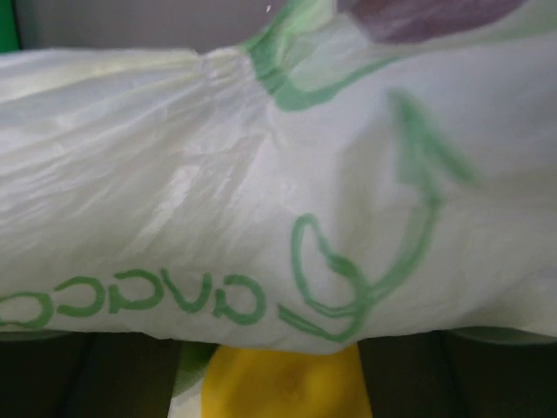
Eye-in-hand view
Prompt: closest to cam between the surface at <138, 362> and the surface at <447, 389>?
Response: surface at <447, 389>

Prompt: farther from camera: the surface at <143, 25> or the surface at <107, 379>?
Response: surface at <143, 25>

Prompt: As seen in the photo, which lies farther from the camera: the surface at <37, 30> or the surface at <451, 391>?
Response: surface at <37, 30>

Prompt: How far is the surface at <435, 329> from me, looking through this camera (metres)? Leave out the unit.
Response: 0.068

